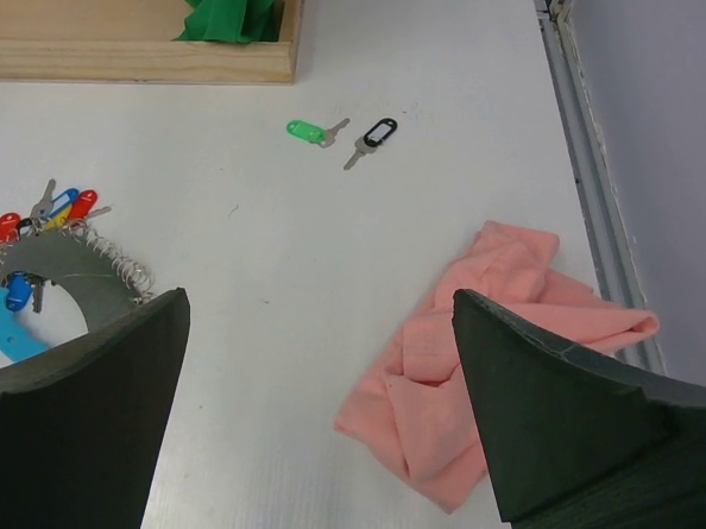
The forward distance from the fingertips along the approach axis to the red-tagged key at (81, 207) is 26.5cm.
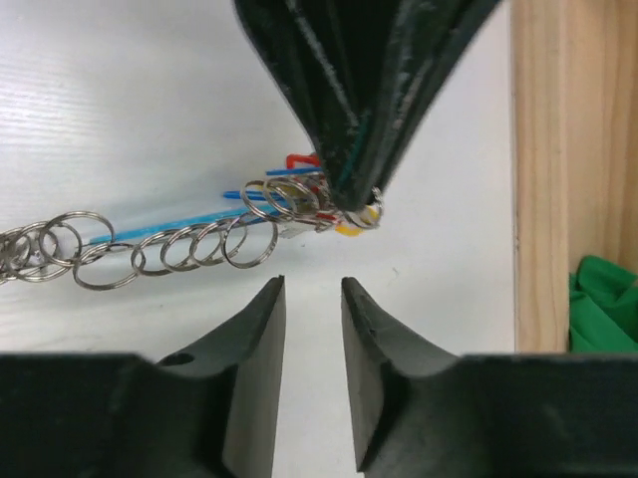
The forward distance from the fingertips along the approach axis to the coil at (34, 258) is 4.3cm.
